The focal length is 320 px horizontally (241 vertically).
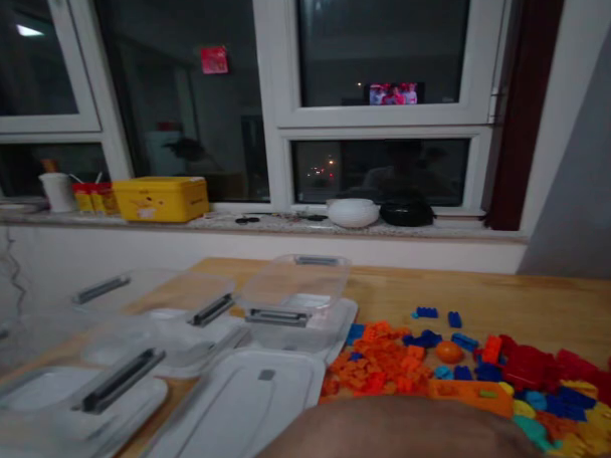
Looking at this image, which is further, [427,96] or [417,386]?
[427,96]

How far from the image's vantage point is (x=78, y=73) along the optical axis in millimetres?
1003

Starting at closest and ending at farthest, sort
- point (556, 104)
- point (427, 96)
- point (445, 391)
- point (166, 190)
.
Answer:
point (445, 391), point (556, 104), point (427, 96), point (166, 190)

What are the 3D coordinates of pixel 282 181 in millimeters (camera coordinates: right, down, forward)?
(-67, -198, 993)

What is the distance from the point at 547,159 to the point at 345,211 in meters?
0.493

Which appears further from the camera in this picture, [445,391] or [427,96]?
[427,96]

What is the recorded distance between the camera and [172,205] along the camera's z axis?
954mm

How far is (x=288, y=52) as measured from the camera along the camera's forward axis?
819 millimetres

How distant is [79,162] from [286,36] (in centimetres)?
85.4

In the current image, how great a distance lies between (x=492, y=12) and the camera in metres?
0.660

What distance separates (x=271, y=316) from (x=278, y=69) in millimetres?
818

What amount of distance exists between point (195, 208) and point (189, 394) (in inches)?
26.61

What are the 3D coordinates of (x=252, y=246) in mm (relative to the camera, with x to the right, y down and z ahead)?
(-151, 65, 974)

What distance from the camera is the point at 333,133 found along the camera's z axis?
35.39 inches

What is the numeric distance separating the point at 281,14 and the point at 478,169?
0.739 m

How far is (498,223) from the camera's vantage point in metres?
0.758

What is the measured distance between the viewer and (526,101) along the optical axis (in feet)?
2.075

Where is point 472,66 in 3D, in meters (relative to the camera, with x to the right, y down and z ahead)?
(0.415, -0.541, 0.729)

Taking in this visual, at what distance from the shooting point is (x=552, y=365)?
451 mm

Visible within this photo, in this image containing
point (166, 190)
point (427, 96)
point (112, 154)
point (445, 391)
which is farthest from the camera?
point (112, 154)

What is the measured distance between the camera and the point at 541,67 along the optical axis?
598 mm

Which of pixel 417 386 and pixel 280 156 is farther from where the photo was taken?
pixel 280 156

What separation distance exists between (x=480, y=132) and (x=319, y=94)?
18.23 inches
